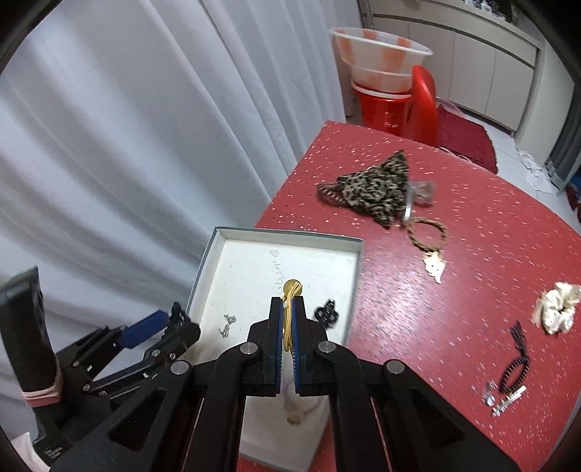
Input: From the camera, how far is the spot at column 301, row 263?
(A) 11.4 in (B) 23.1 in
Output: A
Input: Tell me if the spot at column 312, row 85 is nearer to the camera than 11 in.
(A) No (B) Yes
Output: A
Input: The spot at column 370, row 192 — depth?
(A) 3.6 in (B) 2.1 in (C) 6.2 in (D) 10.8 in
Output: D
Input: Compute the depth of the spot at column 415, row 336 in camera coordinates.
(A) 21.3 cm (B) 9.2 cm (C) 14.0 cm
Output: A
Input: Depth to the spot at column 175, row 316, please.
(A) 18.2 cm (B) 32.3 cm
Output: A
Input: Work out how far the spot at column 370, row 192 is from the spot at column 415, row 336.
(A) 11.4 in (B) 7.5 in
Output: B
